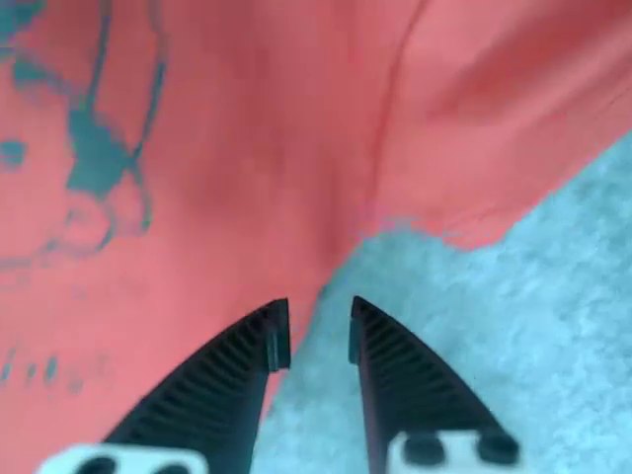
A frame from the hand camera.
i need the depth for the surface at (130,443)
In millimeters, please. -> 79 mm
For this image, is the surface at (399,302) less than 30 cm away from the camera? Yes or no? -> yes
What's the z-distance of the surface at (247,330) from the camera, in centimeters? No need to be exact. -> 12 cm
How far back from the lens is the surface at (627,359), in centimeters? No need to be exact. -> 19 cm
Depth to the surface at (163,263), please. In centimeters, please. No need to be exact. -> 17 cm
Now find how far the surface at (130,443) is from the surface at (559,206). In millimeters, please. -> 154 mm
